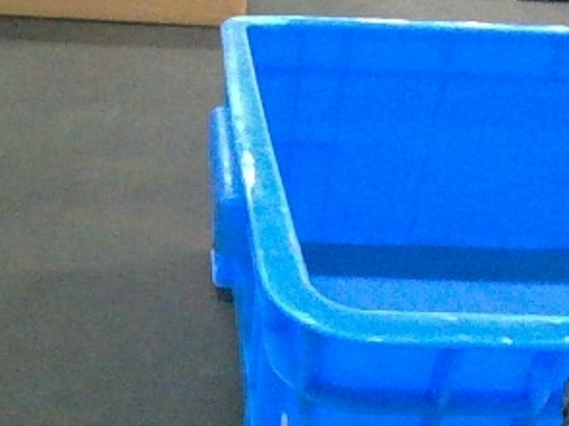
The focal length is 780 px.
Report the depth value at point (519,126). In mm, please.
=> 568 millimetres
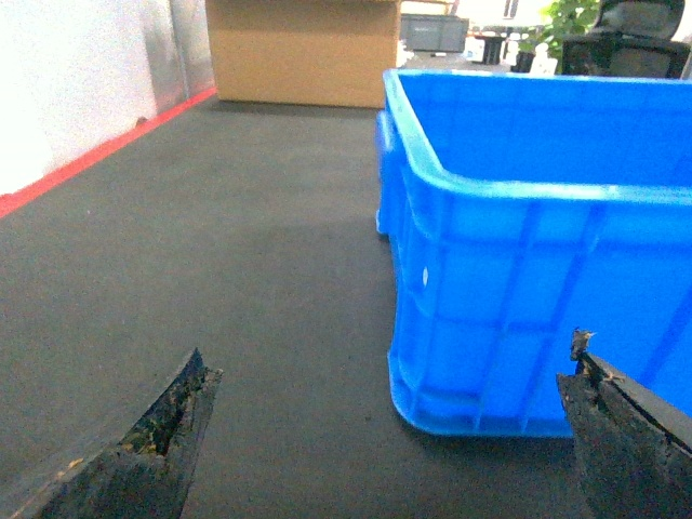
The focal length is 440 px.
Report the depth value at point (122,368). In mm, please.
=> 336 millimetres
